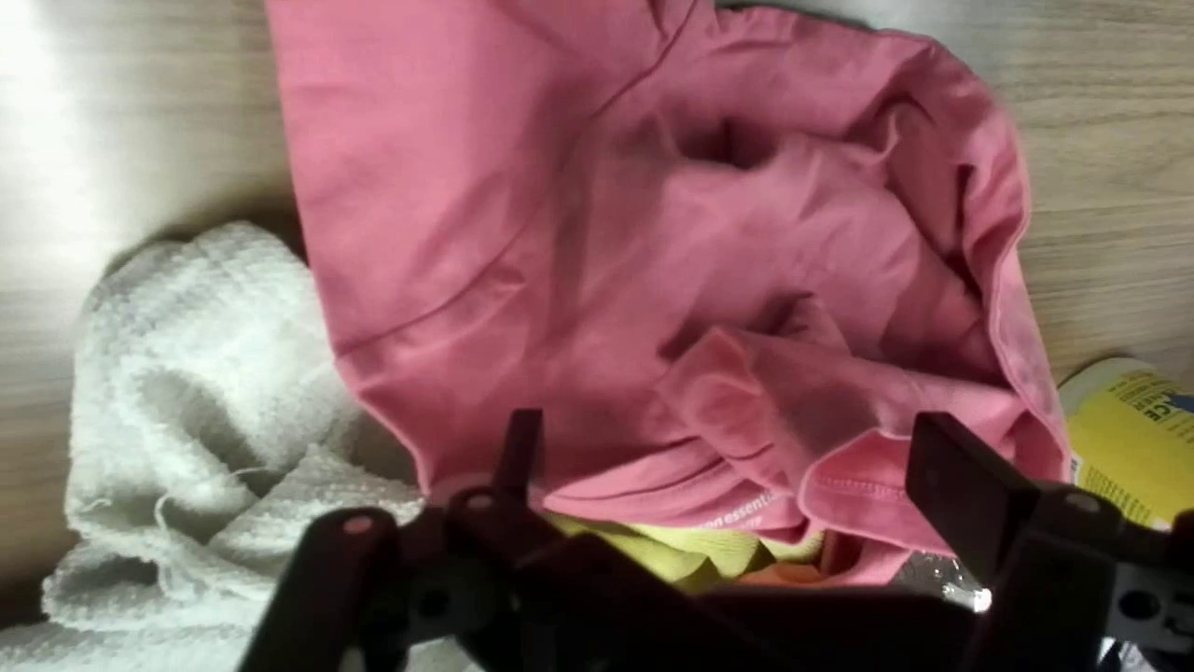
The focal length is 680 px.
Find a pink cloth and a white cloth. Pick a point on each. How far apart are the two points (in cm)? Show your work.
Pink cloth: at (665, 206), depth ~ 17.7 cm
White cloth: at (217, 418), depth ~ 18.7 cm
Difference in the image plane ~ 13.4 cm
Depth difference = 18.7 - 17.7 = 1.0 cm
Straight-line distance = sqrt(difference in the image plane**2 + depth difference**2) = sqrt(13.4**2 + 1.0**2) = 13.4 cm
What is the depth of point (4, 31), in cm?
14.9
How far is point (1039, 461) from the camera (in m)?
0.23
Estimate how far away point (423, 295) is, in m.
0.18
